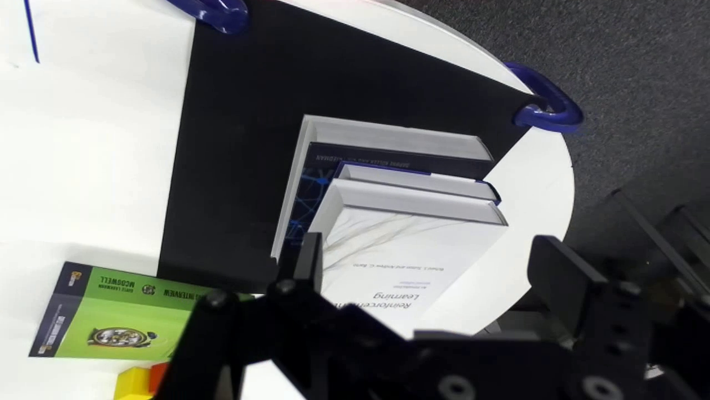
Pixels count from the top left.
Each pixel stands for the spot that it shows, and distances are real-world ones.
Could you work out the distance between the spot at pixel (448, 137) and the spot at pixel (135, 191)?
Best guess: 34.6 centimetres.

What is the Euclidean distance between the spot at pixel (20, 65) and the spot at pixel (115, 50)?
approx 7.0 centimetres

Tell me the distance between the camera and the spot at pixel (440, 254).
About 38.0 centimetres.

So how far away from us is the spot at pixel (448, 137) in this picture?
Its depth is about 42.7 centimetres.

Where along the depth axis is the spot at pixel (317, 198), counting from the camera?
About 39.6 centimetres from the camera.

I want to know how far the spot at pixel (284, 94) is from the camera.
Its depth is about 35.4 centimetres.

